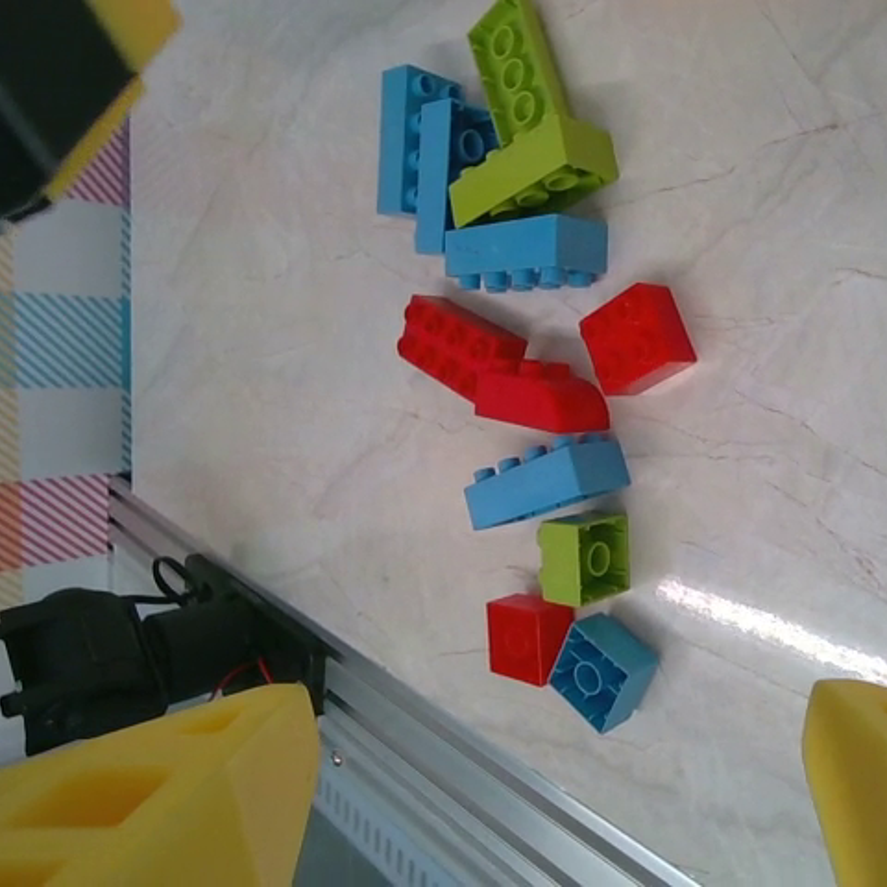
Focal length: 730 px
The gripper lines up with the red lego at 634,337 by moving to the right.
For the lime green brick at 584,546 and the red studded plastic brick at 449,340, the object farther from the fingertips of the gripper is the red studded plastic brick.
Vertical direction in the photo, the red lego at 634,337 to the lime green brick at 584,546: down.
